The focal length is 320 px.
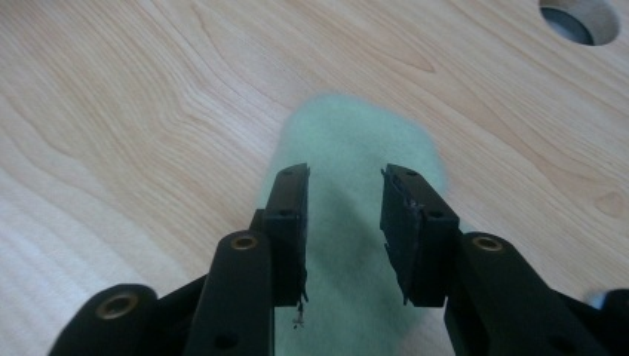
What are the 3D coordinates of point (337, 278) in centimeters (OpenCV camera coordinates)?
(0.8, 3.5, 11.3)

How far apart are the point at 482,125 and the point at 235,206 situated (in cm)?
12.8

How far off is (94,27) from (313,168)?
139 mm

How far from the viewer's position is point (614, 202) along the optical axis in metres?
0.152

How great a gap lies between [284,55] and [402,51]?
0.213 ft

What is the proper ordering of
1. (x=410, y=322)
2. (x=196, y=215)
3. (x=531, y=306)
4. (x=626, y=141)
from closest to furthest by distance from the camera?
(x=531, y=306)
(x=410, y=322)
(x=196, y=215)
(x=626, y=141)

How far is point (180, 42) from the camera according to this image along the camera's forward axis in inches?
6.57

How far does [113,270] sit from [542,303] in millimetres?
138

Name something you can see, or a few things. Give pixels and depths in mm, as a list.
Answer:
- green mitten (356, 149): 145 mm

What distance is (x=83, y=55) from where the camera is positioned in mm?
160

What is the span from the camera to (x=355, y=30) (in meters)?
0.179

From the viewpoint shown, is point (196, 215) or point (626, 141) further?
point (626, 141)

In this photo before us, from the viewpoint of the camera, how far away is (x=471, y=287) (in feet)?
0.205

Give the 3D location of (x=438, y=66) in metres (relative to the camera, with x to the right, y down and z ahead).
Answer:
(0.068, -0.061, 0.175)

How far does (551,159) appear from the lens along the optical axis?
0.520ft

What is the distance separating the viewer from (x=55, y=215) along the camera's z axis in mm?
131

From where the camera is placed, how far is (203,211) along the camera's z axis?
0.446 feet

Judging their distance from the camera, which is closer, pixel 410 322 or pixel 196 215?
pixel 410 322
